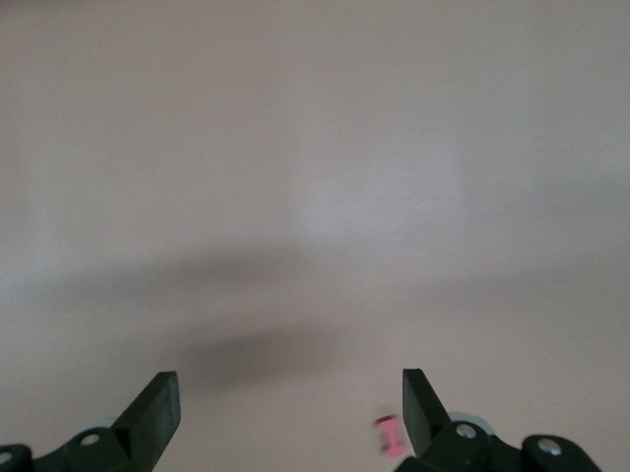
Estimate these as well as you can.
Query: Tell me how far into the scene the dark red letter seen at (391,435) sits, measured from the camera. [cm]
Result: The distance from the camera to the dark red letter seen at (391,435) is 31.5 cm.
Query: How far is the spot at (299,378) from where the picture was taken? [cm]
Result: The spot at (299,378) sits 31.9 cm from the camera.
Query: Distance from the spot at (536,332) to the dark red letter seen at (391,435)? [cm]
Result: Measured in 3D, the distance from the dark red letter seen at (391,435) to the spot at (536,332) is 15.2 cm.
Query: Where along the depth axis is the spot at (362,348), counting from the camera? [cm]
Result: In camera coordinates, the spot at (362,348) has a depth of 32.0 cm.
